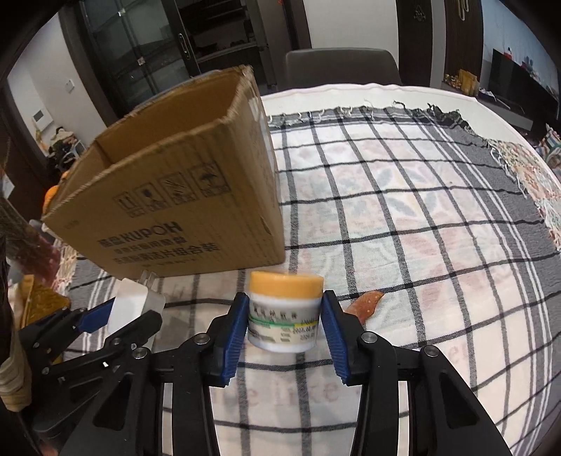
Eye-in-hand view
Estimate the distance between the camera and the orange-lidded ointment jar at pixel (284,312). Answer in meters.
Answer: 0.10 m.
Depth check: is the point at (278,146) in front of the point at (171,295) from the camera's point of view?
Answer: No.
Is the separation between the desk at pixel (420,228) and the camera under 0.1 m?
Answer: No.
In terms of distance to the camera, which is greater: the point at (439,175) or the point at (404,318)?
Answer: The point at (439,175).
What's the distance to the point at (357,311) from the camera position? Answer in meters.
Answer: 0.16 m.
Can you measure the orange-lidded ointment jar at pixel (284,312) to the desk at pixel (420,228)? Answer in meters.
Answer: 0.18 m.
Can you tell how far the point at (114,309) is from the camera? Answer in meters.
Answer: 0.13 m.
